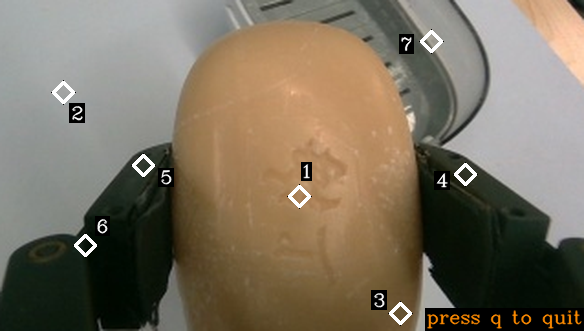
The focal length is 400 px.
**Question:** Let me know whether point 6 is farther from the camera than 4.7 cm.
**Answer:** yes

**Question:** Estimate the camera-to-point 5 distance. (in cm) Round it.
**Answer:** 8

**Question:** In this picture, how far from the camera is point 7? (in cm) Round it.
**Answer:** 20

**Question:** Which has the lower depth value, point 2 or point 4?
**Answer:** point 4

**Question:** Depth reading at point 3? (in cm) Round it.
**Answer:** 8

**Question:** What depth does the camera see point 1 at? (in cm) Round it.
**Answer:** 7

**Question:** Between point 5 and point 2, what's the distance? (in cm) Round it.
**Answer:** 14

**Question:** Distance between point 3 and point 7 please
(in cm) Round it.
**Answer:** 15

